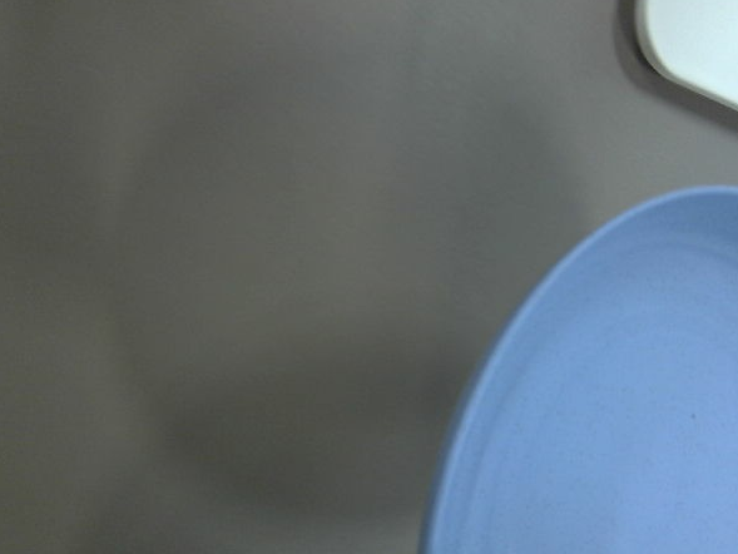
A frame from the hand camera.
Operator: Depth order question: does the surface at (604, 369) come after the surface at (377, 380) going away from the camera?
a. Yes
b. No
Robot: b
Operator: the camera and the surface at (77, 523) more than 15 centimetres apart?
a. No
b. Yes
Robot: b
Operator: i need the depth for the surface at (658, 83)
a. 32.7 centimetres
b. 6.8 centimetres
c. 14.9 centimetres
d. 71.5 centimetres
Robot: a
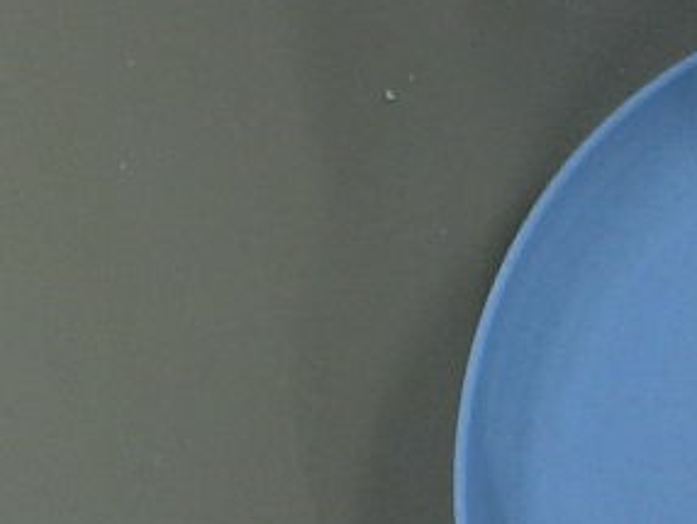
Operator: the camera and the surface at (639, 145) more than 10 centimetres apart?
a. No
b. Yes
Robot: b
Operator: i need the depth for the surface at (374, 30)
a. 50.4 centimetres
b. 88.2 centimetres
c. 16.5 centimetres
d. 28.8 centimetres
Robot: d
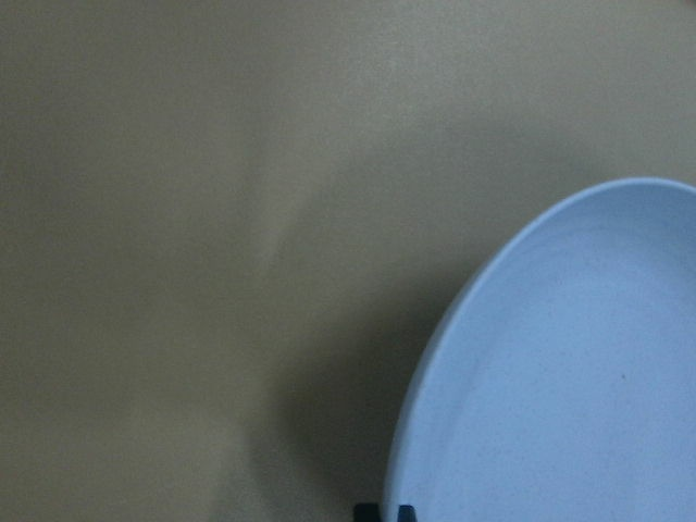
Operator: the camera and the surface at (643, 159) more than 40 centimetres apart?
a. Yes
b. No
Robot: b
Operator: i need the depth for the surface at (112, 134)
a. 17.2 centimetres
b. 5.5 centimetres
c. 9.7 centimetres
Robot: a
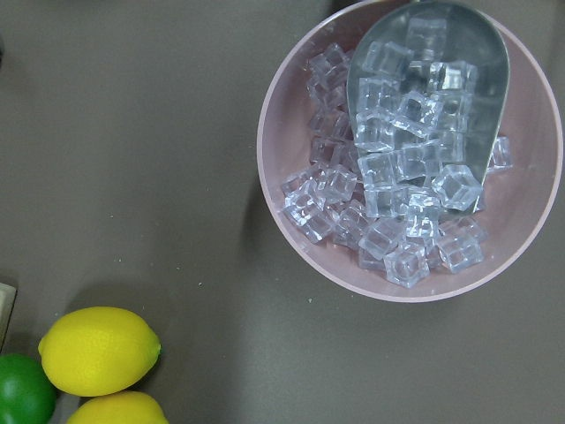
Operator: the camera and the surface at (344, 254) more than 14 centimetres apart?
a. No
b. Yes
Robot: b
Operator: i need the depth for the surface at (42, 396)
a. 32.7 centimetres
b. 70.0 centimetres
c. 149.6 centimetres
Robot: a
